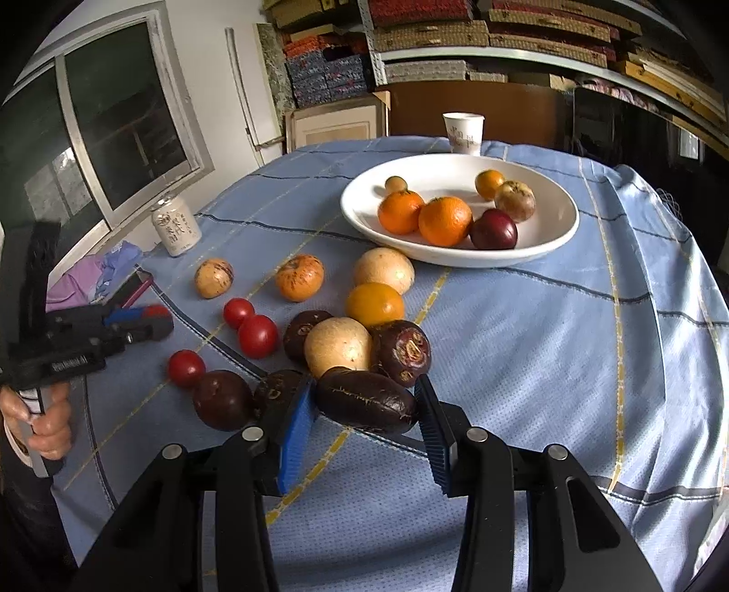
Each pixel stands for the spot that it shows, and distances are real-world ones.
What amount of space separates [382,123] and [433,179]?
42.50 inches

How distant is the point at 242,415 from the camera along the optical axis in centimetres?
14.6

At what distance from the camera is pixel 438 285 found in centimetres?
22.2

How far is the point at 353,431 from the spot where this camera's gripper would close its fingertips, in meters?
0.04

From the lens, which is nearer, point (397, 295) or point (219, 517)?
point (219, 517)

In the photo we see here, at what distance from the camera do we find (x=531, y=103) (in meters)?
0.79

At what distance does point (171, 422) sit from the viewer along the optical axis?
16.5 centimetres

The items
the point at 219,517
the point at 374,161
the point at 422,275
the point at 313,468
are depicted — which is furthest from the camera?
the point at 374,161

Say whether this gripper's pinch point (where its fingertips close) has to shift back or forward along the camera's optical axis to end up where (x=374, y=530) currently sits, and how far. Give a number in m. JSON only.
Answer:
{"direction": "back", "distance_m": 0.021}

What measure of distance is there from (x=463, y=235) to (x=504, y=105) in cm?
117.6

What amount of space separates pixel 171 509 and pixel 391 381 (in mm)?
86

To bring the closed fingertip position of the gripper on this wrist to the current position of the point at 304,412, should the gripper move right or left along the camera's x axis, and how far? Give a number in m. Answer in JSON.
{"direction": "left", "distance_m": 0.023}

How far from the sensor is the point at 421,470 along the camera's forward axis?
128mm

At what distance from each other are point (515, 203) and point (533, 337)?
0.468ft

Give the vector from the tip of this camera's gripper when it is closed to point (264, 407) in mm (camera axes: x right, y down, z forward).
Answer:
(-60, 19, 18)

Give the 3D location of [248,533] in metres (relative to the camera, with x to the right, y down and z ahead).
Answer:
(-0.024, 0.046, 0.040)

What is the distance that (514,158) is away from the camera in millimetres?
417

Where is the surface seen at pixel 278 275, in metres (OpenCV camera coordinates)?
(-0.073, -0.029, 0.224)

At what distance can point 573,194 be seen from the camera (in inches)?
12.13

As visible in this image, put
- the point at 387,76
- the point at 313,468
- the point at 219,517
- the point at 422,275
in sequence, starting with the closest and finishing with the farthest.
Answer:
the point at 219,517 → the point at 313,468 → the point at 422,275 → the point at 387,76

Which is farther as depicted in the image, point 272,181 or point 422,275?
point 272,181

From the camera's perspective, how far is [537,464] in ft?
0.21

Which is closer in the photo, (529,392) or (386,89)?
(529,392)

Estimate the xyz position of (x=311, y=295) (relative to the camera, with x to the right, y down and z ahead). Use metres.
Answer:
(-0.045, -0.012, 0.229)

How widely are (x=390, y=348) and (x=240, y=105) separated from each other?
167.9 cm

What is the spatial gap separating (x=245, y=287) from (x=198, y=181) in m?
1.32

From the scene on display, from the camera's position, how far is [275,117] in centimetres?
134.1
